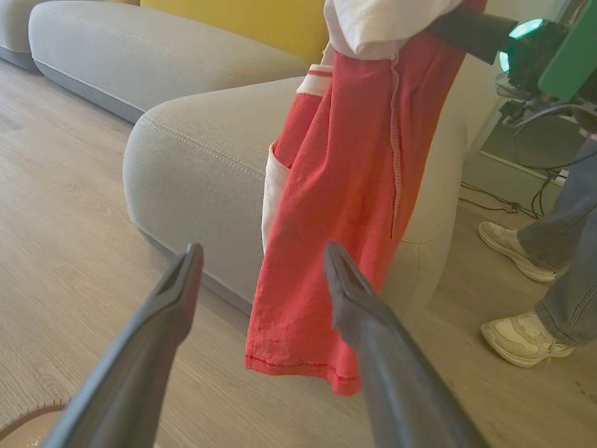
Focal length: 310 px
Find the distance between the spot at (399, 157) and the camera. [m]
Approx. 0.221 m.
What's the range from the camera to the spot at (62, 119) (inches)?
Approx. 41.3 in.
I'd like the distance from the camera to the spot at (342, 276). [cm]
Approx. 9.3 cm.
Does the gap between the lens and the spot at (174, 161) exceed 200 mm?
Yes.
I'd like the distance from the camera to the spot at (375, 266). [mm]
Approx. 240 mm.
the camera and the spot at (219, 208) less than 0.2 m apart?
No.
